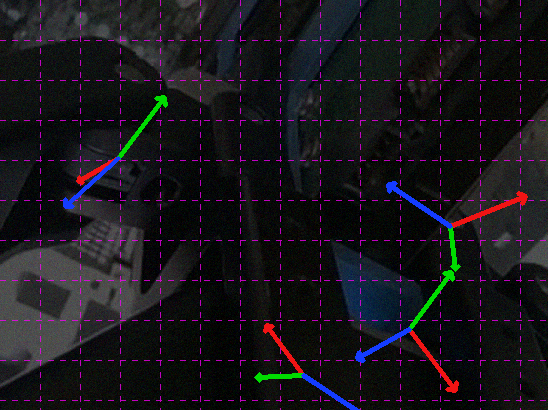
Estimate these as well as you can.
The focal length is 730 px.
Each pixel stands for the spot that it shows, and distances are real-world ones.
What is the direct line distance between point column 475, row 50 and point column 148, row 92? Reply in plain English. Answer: Just about 1.9 in.
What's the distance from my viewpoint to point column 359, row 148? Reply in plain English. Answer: Approximately 4.5 in.
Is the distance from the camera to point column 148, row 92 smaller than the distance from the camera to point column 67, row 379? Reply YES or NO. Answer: NO
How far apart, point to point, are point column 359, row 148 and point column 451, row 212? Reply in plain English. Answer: Estimated: 0.7 in.
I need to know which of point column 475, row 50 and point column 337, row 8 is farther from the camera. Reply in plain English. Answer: That's point column 337, row 8.
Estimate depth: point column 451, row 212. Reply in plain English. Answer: Somewhere near 4.6 in.
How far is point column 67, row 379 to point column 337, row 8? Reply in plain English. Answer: Just about 3.4 in.
